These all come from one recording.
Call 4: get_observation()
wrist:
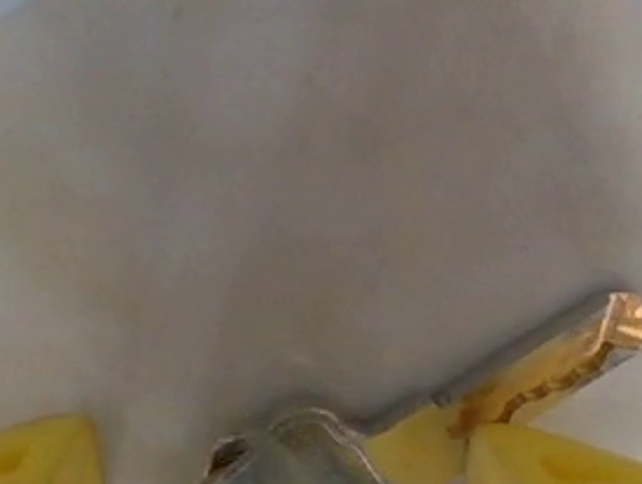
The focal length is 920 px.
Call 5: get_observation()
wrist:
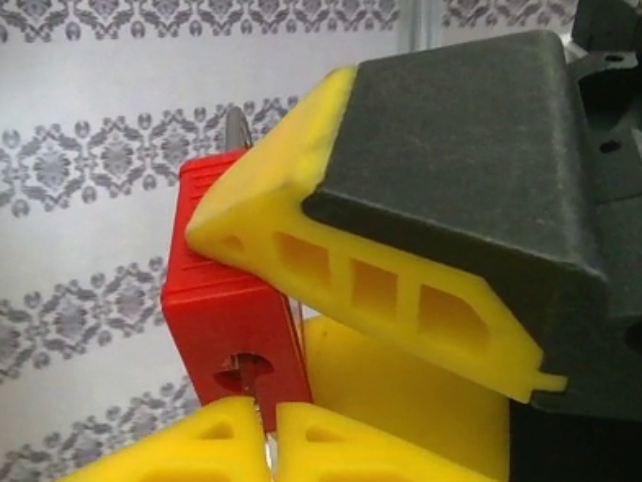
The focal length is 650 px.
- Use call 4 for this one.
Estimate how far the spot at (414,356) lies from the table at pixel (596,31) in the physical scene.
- That's roughly 3.7 cm.
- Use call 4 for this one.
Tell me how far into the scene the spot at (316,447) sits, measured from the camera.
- Looks like 9.8 cm.
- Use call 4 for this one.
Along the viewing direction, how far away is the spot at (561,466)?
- 8.5 cm, roughly.
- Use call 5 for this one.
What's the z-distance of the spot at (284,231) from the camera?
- Looks like 9.2 cm.
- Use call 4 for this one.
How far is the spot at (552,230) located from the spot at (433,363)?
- Close to 1.8 cm.
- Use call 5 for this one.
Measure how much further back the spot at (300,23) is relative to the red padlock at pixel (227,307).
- by 55.2 cm
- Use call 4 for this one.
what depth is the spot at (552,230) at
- 9.4 cm from the camera.
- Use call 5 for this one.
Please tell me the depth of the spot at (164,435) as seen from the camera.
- Its depth is about 8.0 cm.
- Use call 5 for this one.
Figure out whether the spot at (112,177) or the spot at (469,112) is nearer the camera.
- That would be the spot at (469,112).
